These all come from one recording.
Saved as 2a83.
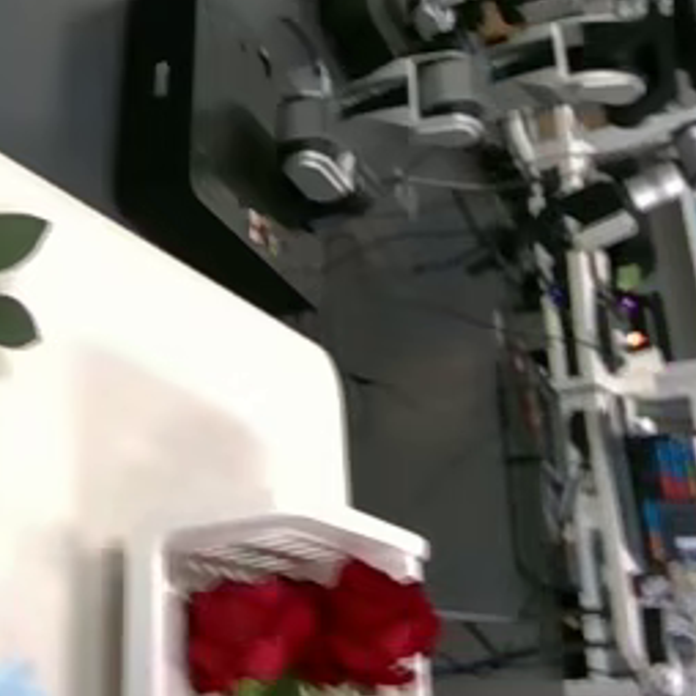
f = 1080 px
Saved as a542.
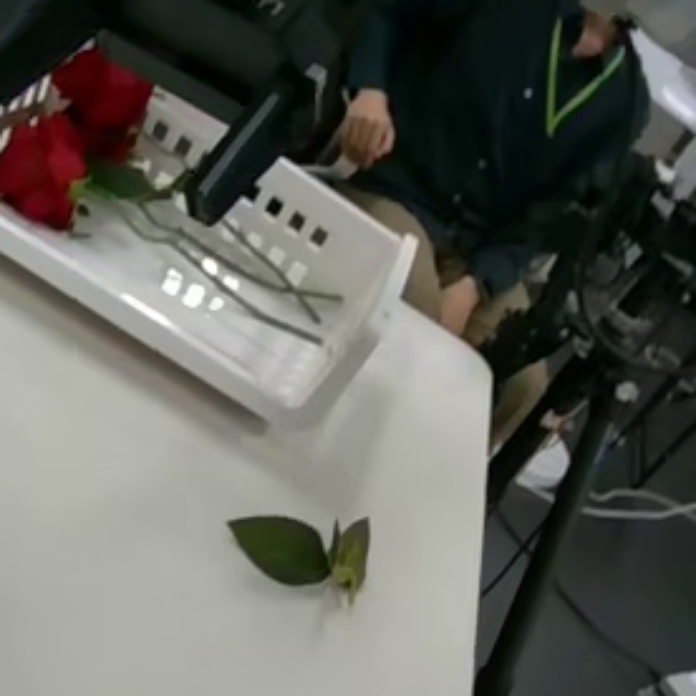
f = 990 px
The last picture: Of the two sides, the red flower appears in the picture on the left.
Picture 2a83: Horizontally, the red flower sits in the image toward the left.
